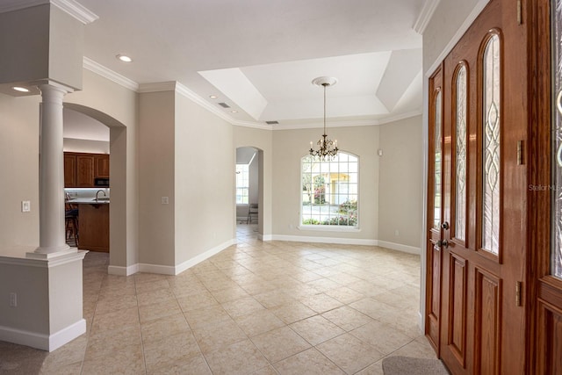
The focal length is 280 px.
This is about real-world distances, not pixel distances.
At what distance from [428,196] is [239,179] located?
30.8 feet

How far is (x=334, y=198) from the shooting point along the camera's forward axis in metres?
7.20

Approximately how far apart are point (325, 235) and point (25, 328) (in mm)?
5704

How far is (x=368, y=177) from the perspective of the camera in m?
6.78

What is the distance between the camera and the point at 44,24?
2439mm

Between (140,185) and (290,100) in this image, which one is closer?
(140,185)

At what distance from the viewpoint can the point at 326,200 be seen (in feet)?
23.7

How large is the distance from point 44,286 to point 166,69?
2.91 meters

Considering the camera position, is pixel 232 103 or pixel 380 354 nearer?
pixel 380 354

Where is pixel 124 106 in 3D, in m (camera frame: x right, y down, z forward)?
(-2.35, -1.21, 4.25)

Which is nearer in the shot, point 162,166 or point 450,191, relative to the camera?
point 450,191

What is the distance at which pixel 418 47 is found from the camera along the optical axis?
3.31 metres

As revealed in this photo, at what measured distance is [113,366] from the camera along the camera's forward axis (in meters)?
2.21

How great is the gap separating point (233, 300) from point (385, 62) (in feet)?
13.8

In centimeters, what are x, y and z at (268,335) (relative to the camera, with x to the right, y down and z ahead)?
(-12, 141, 270)

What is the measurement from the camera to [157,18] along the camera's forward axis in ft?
8.87

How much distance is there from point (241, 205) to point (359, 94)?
6.72 m

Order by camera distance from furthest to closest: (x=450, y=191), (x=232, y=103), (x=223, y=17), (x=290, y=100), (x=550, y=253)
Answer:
1. (x=290, y=100)
2. (x=232, y=103)
3. (x=223, y=17)
4. (x=450, y=191)
5. (x=550, y=253)

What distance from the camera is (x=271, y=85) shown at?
5.51 metres

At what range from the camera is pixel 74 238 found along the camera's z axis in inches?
288

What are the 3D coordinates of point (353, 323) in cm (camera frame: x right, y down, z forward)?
(75, 141, 293)

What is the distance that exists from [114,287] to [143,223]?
1.04m

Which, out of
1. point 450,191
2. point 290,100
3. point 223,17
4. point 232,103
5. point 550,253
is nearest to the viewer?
point 550,253
